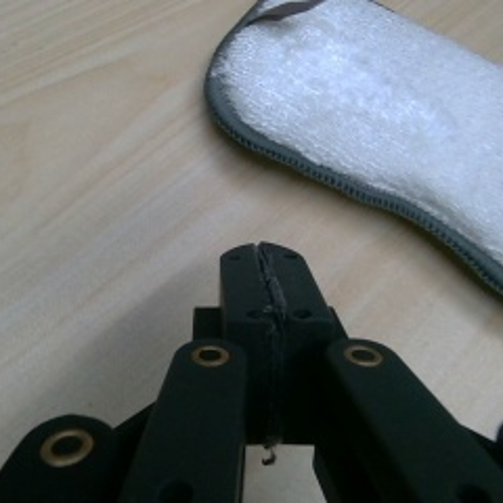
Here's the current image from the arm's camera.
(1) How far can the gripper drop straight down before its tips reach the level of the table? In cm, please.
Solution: Roughly 2.2cm.
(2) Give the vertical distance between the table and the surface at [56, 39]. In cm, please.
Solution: Roughly 0.0cm.
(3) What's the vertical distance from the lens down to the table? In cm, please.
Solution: Roughly 12.7cm.
